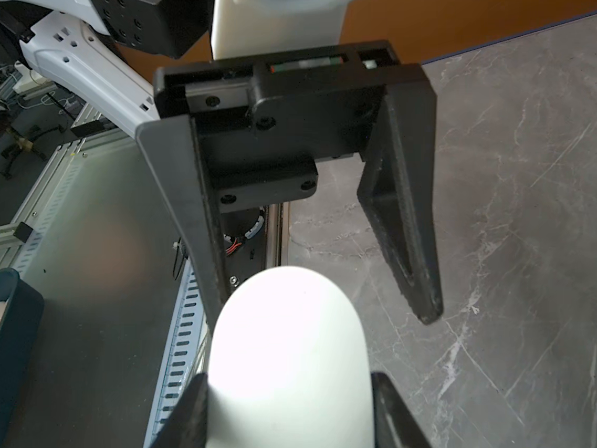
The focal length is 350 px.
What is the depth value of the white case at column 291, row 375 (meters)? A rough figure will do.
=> It's 0.08 meters away.
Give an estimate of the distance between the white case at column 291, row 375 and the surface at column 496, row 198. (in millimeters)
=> Best guess: 405 millimeters.
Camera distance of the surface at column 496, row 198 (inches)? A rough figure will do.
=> I'd say 16 inches.
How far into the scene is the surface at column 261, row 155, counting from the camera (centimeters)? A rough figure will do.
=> Close to 16 centimeters.
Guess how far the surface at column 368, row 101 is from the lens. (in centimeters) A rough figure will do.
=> Looks like 14 centimeters.
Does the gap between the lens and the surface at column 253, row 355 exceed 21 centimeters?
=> no
